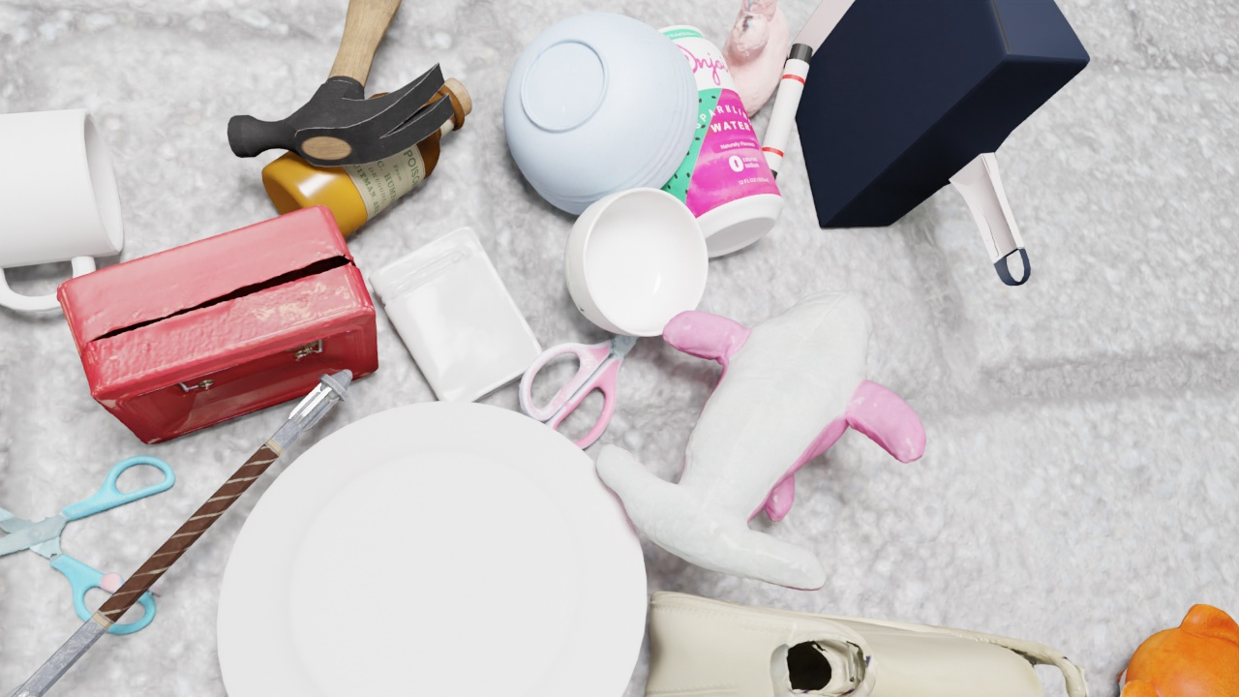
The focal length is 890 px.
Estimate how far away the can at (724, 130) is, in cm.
69.3
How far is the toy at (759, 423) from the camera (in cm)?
60.4
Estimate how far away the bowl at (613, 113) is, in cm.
64.1
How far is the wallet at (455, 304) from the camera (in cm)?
62.6
